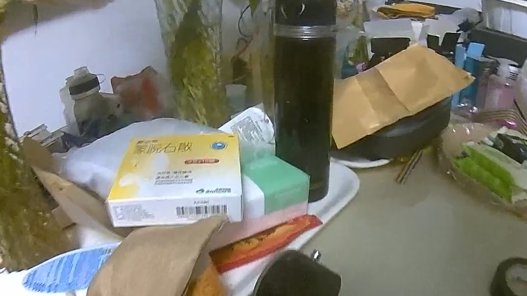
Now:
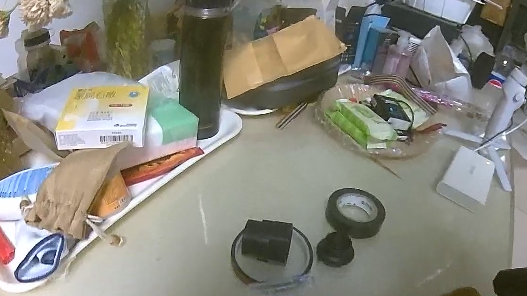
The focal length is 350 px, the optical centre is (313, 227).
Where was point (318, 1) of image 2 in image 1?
[408, 29]
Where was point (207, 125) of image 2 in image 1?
[316, 185]
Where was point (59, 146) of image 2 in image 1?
[116, 221]
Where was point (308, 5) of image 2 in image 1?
[398, 34]
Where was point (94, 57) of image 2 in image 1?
[156, 106]
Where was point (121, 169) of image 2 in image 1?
[210, 252]
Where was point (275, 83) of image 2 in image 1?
[394, 126]
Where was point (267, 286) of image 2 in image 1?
out of view
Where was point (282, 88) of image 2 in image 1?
[400, 132]
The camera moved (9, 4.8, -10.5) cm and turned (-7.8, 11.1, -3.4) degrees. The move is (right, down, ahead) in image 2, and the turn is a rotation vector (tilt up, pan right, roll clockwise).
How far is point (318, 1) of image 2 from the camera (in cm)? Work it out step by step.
Same point in image 1: (408, 29)
Lens distortion: too large to triangulate
Estimated depth ≈ 66.7 cm
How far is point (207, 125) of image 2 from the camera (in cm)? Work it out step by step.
Same point in image 1: (316, 185)
Lens distortion: too large to triangulate
Estimated depth ≈ 48.8 cm
